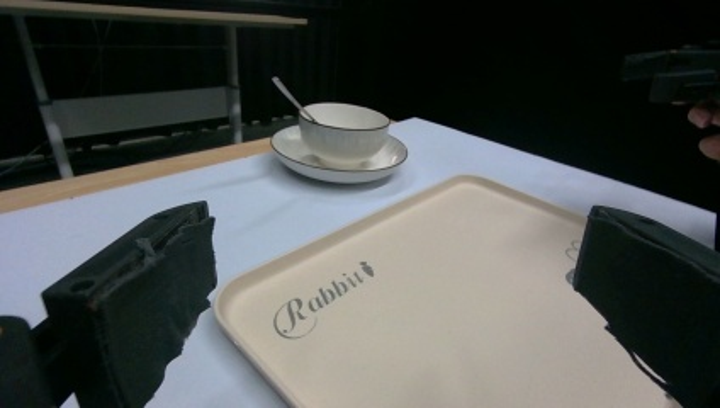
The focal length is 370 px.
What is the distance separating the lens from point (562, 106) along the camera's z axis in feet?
3.539

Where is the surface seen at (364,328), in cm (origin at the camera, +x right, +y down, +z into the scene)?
(0.3, 8.6, 25.5)

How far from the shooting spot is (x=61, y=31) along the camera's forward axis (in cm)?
150.3

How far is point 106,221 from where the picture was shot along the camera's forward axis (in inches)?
13.29

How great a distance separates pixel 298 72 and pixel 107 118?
1.367 meters

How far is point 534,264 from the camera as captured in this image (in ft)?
1.135

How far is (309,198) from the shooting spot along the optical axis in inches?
16.51

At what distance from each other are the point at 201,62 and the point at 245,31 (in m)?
0.416

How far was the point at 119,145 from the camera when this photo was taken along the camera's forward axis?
6.565 ft

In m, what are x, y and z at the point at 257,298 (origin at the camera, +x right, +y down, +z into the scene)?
(-0.075, 0.068, 0.269)

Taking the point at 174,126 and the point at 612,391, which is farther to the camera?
the point at 174,126

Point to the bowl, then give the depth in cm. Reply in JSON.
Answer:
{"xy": [343, 130], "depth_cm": 42.0}

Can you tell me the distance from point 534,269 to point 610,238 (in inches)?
11.20

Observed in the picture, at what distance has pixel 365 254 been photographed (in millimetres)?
332

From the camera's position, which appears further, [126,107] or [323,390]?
[126,107]

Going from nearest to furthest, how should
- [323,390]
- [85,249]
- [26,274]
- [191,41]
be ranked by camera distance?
[323,390] < [26,274] < [85,249] < [191,41]

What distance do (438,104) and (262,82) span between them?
1.461 metres

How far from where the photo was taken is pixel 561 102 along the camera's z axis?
3.545 feet
